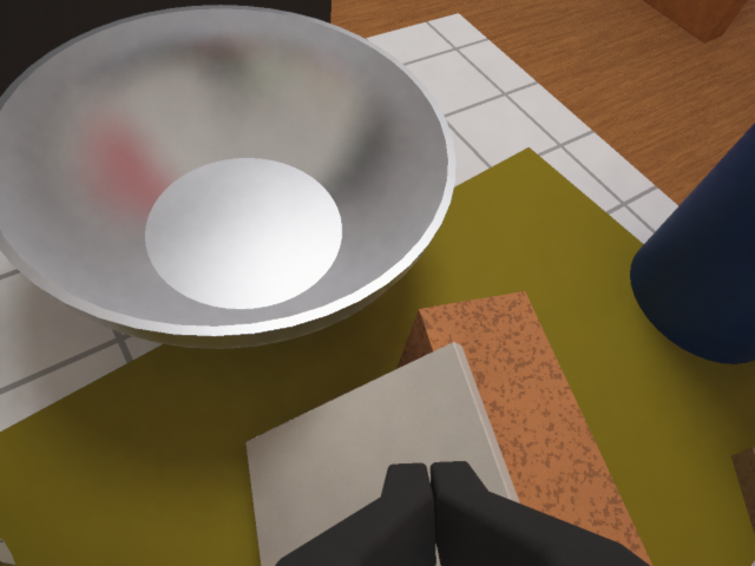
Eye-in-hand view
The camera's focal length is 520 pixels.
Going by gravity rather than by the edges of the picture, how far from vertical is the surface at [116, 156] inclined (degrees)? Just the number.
43
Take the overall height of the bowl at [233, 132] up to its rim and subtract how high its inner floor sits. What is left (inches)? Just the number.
2.6
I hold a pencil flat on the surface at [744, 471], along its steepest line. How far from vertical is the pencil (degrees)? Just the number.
0
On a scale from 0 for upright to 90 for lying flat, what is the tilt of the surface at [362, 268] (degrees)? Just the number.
45
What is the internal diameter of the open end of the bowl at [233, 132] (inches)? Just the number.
7.6
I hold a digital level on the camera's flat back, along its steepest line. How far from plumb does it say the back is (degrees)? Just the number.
56
